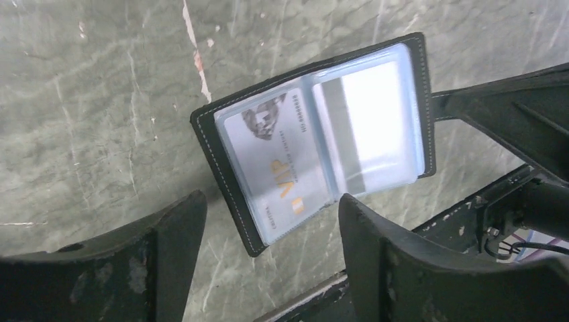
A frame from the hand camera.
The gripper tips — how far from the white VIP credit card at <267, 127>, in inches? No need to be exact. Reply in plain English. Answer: Straight-line range from the fingertips to the white VIP credit card at <267, 127>: 2 inches.
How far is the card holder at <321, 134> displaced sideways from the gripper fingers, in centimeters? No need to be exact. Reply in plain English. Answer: The left/right gap between the gripper fingers and the card holder at <321, 134> measures 3 centimeters to the right.
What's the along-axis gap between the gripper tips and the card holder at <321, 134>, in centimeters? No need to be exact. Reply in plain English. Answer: The remaining forward travel before the fingers are even with the card holder at <321, 134> is 5 centimeters.
